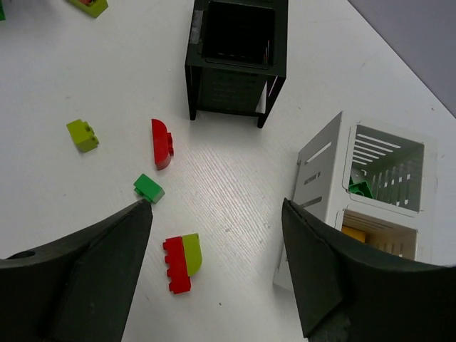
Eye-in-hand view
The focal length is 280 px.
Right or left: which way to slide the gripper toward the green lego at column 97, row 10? left
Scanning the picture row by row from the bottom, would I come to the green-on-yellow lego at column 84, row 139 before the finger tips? no
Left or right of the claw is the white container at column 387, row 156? right
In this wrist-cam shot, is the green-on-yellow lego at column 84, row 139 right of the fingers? no
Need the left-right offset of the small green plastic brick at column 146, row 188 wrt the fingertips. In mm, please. left by 96 millimeters
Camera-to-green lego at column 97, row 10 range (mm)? ~435 millimeters
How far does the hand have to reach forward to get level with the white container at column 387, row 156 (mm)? ~145 millimeters
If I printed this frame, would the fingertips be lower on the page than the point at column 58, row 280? no
